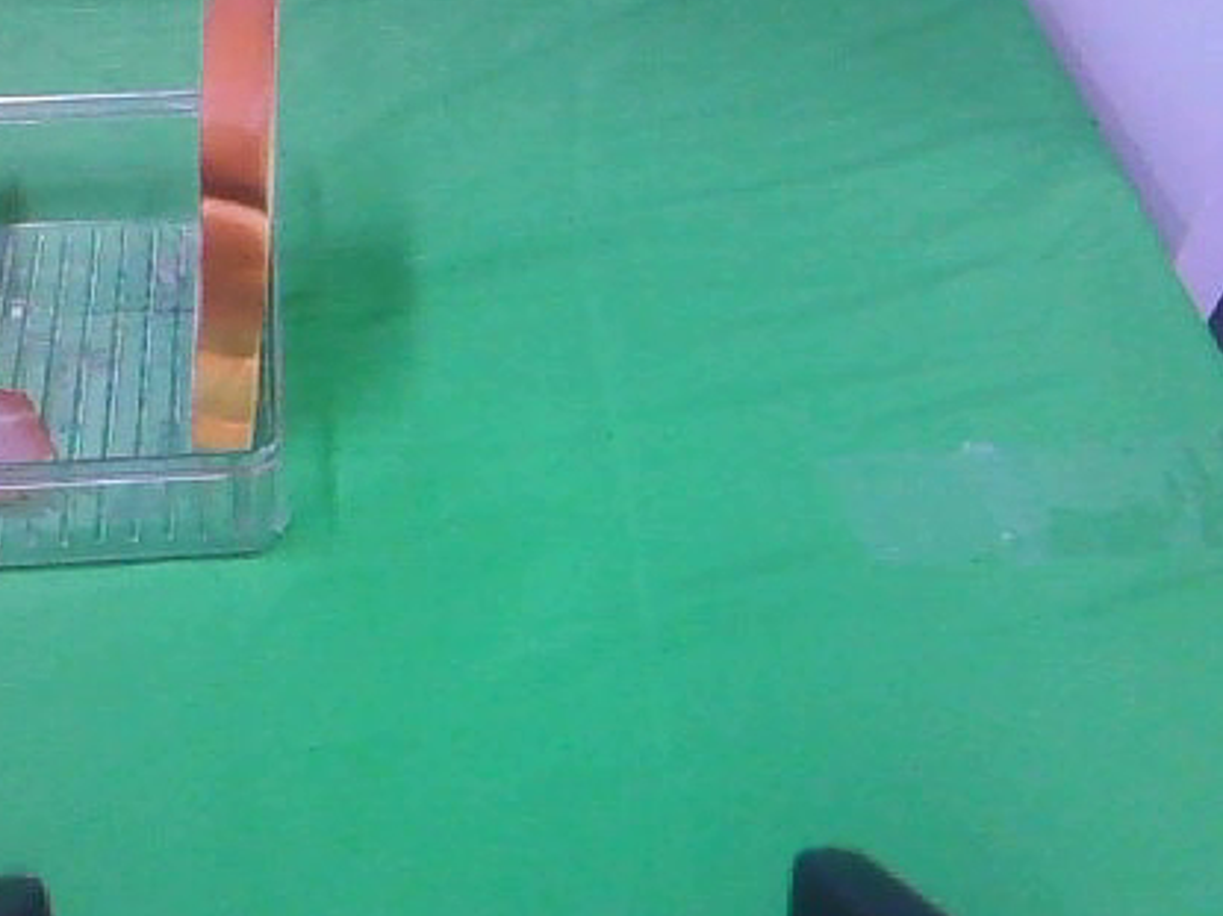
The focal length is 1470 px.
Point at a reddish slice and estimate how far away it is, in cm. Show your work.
Location: (243, 1)
Edges: (201, 197), (272, 198)
Span in pixels = √((272 − 201)² + (198 − 197)²) = 71 px
True span ≈ 1.9 cm
Depth = focal length × true span / span in pixels = 1470 × 1.9 / 71 = 39.3 cm
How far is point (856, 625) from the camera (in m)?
0.44
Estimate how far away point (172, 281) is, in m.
0.54
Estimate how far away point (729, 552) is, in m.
0.46
